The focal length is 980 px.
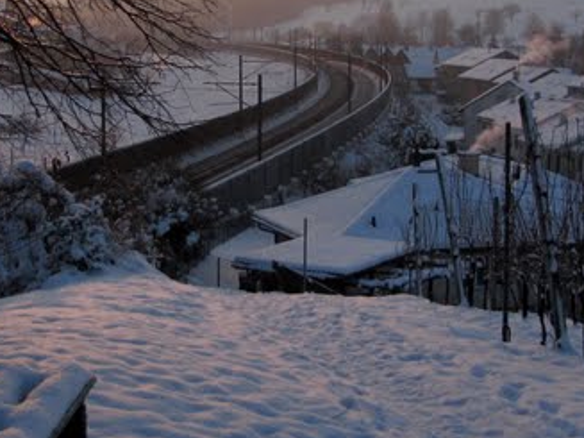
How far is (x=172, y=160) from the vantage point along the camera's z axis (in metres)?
28.6

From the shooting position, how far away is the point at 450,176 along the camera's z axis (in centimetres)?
2410

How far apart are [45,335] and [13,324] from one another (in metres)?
0.68

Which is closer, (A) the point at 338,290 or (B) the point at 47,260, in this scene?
(B) the point at 47,260

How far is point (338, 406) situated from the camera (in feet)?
23.2

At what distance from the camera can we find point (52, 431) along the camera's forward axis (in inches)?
154

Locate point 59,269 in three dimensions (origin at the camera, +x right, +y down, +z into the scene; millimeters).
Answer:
(-3380, 720, 14366)

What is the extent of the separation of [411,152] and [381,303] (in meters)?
24.4

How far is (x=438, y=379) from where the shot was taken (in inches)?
326

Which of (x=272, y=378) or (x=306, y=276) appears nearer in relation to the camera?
(x=272, y=378)

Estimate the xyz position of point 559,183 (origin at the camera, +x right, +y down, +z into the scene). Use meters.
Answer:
(6.87, -0.92, 24.81)

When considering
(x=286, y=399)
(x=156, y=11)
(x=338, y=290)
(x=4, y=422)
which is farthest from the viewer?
(x=338, y=290)

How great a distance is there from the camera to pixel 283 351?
8.98 metres

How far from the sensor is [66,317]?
28.7 feet

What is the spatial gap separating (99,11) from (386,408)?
3.85m

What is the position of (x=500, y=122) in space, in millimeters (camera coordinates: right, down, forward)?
(10787, -4992, 49892)

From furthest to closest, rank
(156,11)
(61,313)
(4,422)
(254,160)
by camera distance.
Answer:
(254,160), (61,313), (156,11), (4,422)

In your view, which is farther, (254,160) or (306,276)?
(254,160)

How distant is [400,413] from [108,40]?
3.68 meters

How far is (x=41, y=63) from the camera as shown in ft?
15.9

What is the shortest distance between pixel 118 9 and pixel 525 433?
13.2ft

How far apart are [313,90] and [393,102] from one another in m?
5.55

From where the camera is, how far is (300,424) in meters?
6.38
